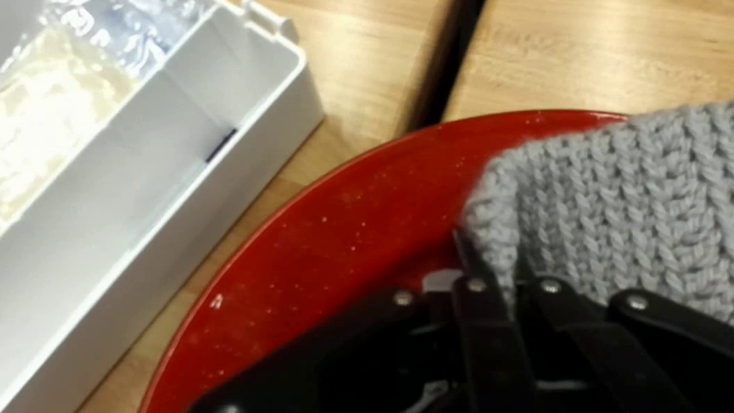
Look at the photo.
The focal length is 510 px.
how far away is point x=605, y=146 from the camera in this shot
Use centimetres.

15 centimetres.

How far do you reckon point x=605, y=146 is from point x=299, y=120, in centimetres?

Looks like 11 centimetres.

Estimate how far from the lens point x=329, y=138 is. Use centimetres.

21 centimetres or so.

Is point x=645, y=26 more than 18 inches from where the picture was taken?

no

